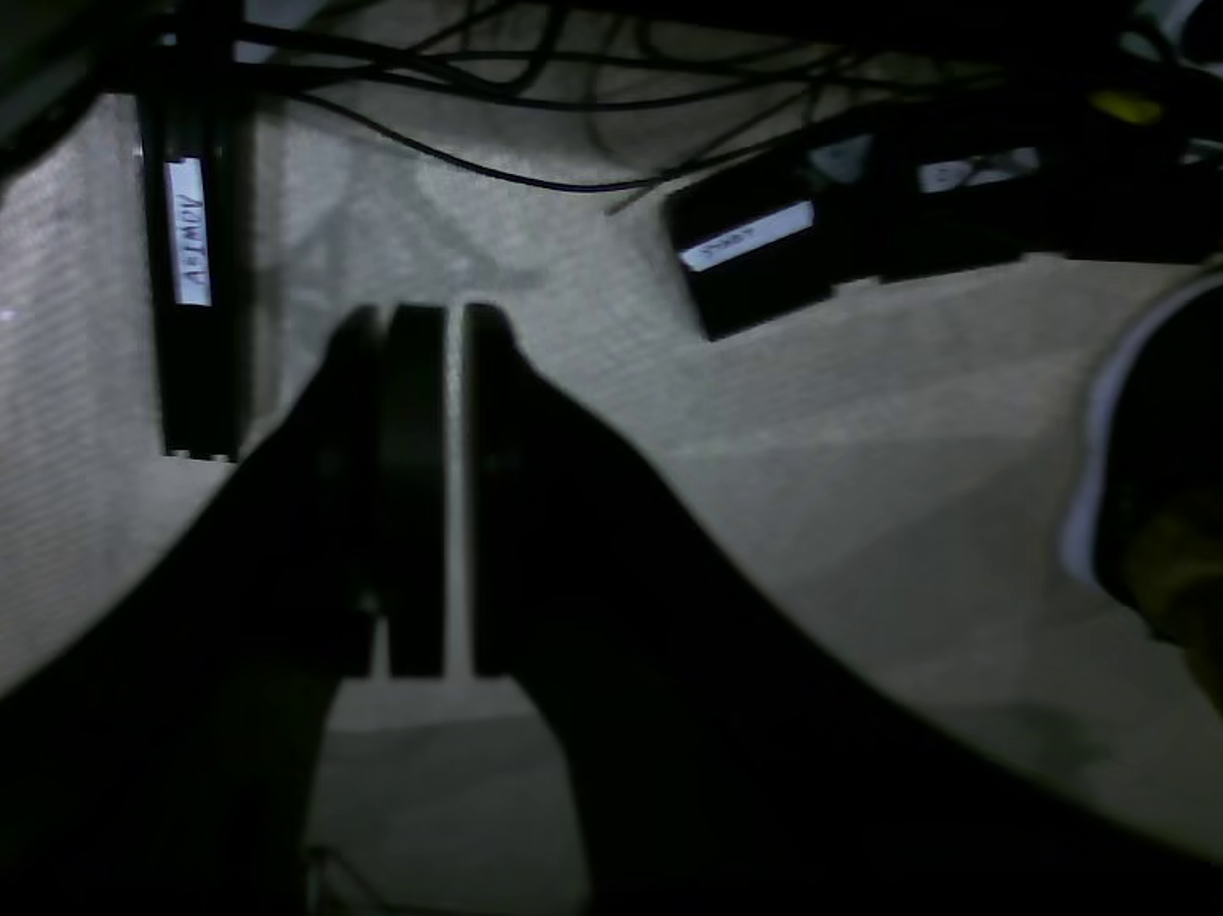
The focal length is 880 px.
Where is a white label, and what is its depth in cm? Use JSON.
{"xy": [193, 233], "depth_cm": 52.5}
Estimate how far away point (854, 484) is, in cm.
68.1
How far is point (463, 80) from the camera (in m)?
0.517
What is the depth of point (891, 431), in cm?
65.6
